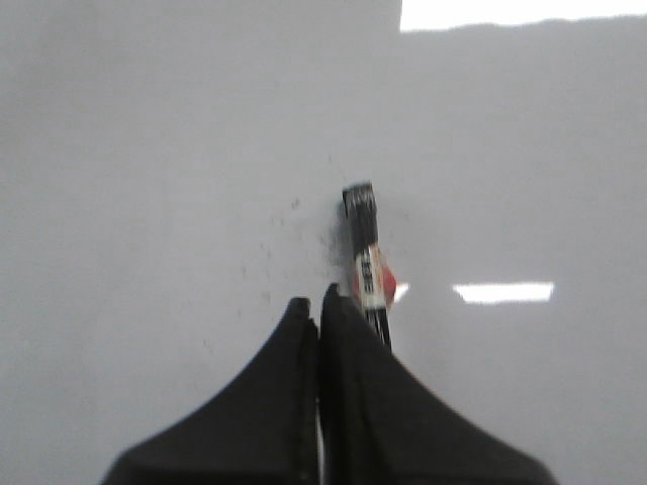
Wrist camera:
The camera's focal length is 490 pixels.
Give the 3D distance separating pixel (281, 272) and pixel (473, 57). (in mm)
around 215 mm
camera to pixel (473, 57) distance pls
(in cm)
around 37.4 cm
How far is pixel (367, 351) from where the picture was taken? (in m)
around 0.094 m
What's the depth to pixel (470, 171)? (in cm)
around 35.8 cm
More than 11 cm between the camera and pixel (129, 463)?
no
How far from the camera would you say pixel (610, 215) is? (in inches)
around 13.6 in
